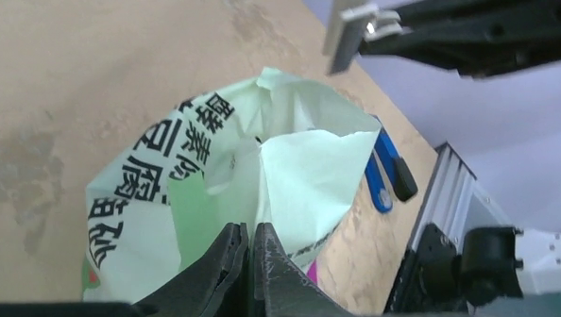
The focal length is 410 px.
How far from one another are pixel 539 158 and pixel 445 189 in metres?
0.175

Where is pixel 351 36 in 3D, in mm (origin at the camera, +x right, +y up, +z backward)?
(40, 69, -230)

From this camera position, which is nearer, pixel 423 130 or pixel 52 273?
pixel 52 273

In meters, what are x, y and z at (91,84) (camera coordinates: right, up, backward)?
(-0.201, 0.078, -0.425)

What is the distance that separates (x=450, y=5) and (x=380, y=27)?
0.140 feet

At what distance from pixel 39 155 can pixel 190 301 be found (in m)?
0.360

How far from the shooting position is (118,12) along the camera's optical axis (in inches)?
18.89

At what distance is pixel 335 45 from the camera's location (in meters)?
0.234

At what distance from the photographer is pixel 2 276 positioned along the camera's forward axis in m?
0.318

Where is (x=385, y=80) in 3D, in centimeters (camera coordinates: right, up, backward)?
(19.1, 14.1, -74.3)

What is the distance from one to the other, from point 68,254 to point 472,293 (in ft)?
1.512

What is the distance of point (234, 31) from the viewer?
582 millimetres

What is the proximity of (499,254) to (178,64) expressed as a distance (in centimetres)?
45.5

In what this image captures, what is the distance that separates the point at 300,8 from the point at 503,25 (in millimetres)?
507

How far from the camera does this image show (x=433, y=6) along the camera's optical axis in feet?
0.827

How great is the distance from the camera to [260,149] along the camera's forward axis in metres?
0.200

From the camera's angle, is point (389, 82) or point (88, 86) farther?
point (389, 82)

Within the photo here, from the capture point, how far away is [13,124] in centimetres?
36.7

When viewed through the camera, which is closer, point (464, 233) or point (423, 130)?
point (464, 233)

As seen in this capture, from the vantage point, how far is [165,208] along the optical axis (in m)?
0.211

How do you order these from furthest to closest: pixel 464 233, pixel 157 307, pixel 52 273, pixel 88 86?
pixel 464 233 > pixel 88 86 > pixel 52 273 > pixel 157 307

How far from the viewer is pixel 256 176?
0.192 metres

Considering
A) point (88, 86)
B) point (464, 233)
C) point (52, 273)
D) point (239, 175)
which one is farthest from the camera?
point (464, 233)
